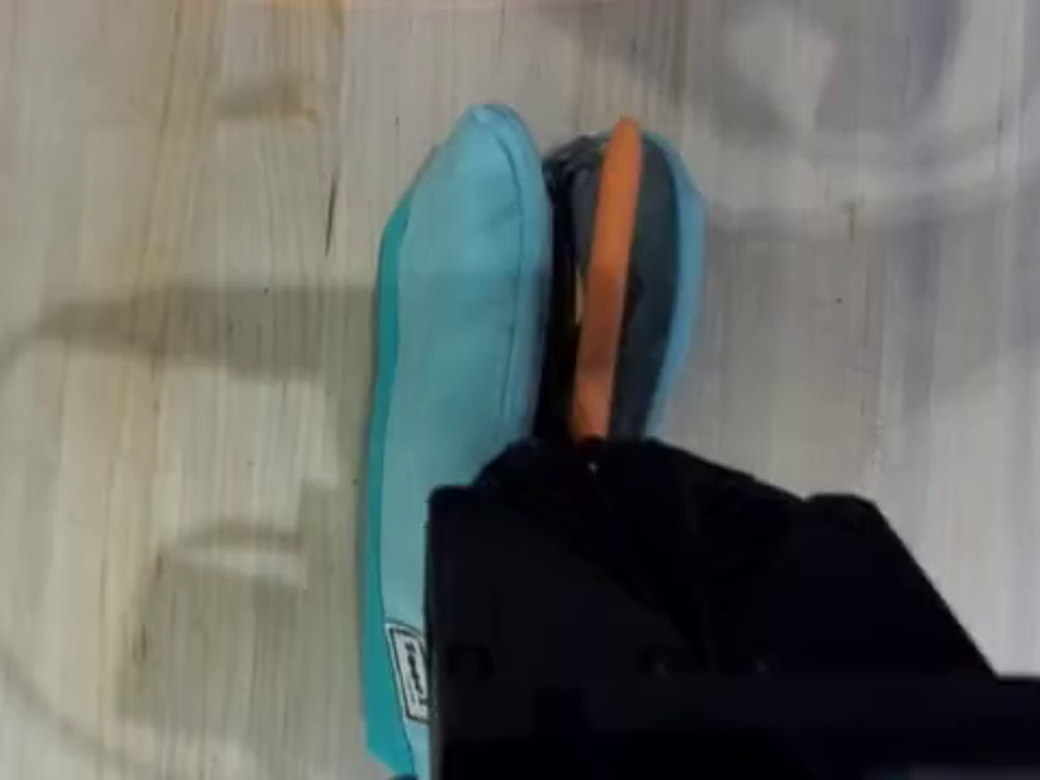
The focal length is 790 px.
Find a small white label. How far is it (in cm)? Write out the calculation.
Pixel: (408, 642)
Edges: (402, 624), (422, 722)
Apparent size = √((422 − 402)² + (722 − 624)²) = 100 px
Actual size ≈ 3.2 cm
Depth = focal length × actual size / apparent size = 790 × 3.2 / 100 = 25.3 cm
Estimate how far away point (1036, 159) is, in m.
0.33
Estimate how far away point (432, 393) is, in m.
0.23
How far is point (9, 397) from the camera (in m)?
0.29
